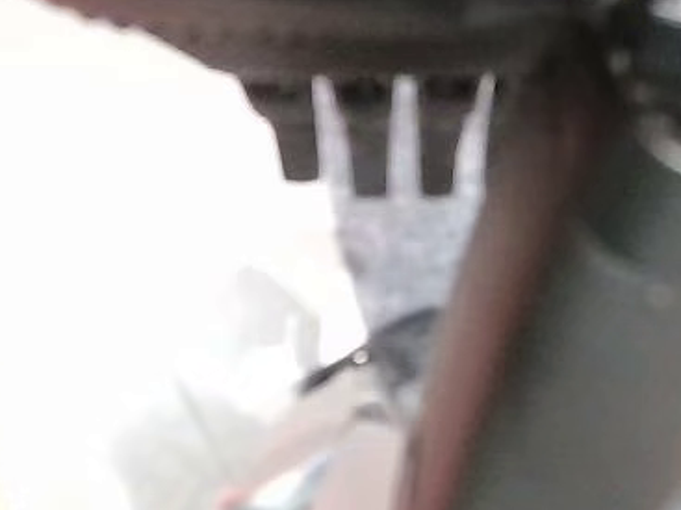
In camera coordinates, point (x=2, y=112) has a depth of 0.61 m.
From the lens, point (x=589, y=408) is about 0.06 m away.
In this image, the depth of point (x=602, y=28) is roughly 0.05 m.
Between point (x=388, y=258) and point (x=141, y=154), the distance is 0.27 m.
Between point (x=2, y=112) and point (x=602, y=28), the distance is 0.68 m.
The camera's distance to point (x=154, y=284) comes out to 0.59 m.
From the lens, point (x=73, y=314) is about 0.59 m away.
Point (x=589, y=408) and point (x=73, y=314) are 0.61 m apart.
